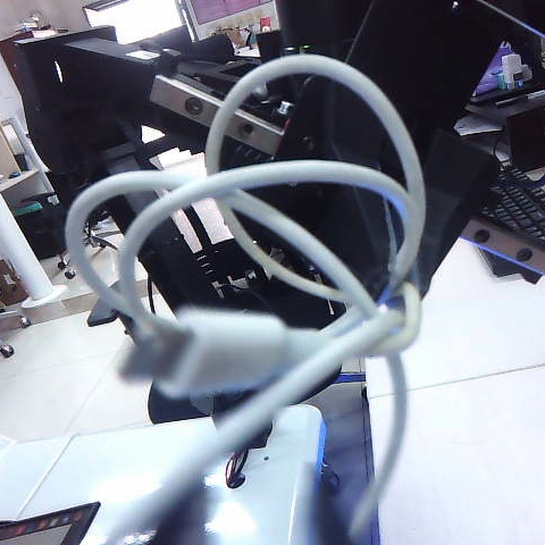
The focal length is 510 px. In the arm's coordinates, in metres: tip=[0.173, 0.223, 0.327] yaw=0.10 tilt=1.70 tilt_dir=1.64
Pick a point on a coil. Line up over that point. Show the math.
Coil: pixel (318, 216)
Where the gripper would land: below the image
Offset right in the image ≈ 0.012 m
Offset up in the image ≈ 0.103 m
Image right, in the arm's axes = (cos(yaw), sin(yaw)) = (cos(0.10), sin(0.10)) = (0.995, 0.100)
Image up, in the arm's axes = (-sin(yaw), cos(yaw)) = (-0.100, 0.995)
Move = offset right × image right + offset up × image up = 0.012 × (0.995, 0.100) + 0.103 × (-0.100, 0.995) = (0.002, 0.104) m
New position = tip + move = (0.173, 0.223) + (0.002, 0.104) = (0.175, 0.327) m
Length of the move = √(0.002² + 0.104²) = 0.104 m
Lined up before moving (within 0.02 m)? 0.104 ≥ 0.02, so no
